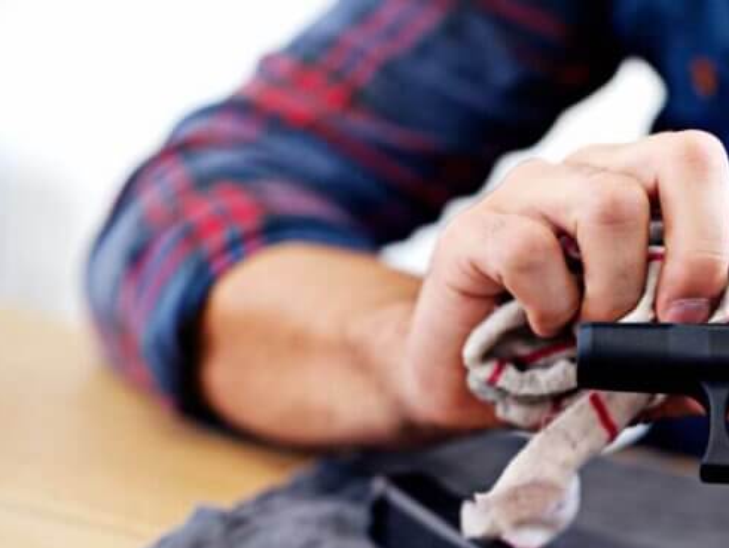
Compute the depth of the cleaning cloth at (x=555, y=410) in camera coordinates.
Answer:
Approximately 0.85m.
